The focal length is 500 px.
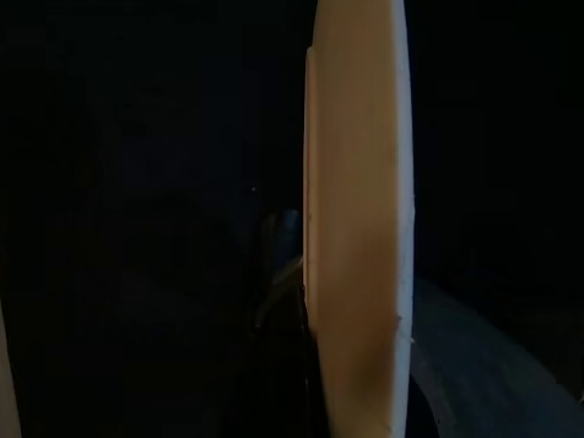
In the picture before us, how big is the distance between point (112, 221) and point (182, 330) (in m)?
0.177

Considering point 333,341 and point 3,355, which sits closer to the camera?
point 333,341

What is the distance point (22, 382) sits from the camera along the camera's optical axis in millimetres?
672

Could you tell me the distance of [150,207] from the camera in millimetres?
664

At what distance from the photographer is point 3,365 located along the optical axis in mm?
668

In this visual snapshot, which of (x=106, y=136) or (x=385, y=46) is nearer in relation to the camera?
(x=385, y=46)

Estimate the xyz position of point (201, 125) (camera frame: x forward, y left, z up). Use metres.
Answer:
(0.660, 0.118, 0.122)

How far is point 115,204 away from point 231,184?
0.509 feet

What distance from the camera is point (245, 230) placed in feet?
2.235

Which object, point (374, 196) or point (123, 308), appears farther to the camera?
point (123, 308)

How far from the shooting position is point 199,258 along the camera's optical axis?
67.8cm

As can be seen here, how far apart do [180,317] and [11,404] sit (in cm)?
26.8

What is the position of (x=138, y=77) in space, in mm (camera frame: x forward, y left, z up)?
(646, 198, 181)

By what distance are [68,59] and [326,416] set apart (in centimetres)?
67.2

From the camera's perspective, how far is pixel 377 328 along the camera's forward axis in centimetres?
6.2

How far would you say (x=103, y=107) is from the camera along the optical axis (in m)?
0.645

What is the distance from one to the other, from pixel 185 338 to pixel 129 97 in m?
0.332

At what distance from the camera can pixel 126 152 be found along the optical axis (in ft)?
2.146

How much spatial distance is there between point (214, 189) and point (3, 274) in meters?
0.304

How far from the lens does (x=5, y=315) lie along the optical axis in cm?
66.0

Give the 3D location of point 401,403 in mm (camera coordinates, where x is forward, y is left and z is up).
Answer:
(60, -14, -23)
